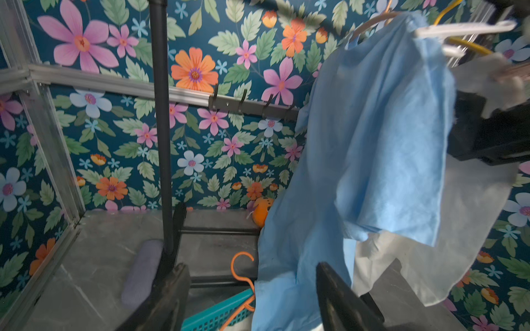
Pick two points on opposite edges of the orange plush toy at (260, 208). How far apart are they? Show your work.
True size ≈ 9.2 cm
Opposite edges: (255, 223), (265, 198)
Size in pixels = √((265 - 255)² + (223 - 198)²) = 27 px
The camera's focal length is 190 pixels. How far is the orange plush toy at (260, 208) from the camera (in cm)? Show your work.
Distance from the camera = focal length × true size / size in pixels = 190 × 9.2 / 27 = 64.7 cm
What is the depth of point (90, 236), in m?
0.532
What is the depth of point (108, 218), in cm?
59.7
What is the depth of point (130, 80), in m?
0.456
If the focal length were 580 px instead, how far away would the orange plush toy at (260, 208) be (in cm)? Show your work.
Distance from the camera = focal length × true size / size in pixels = 580 × 9.2 / 27 = 197.6 cm
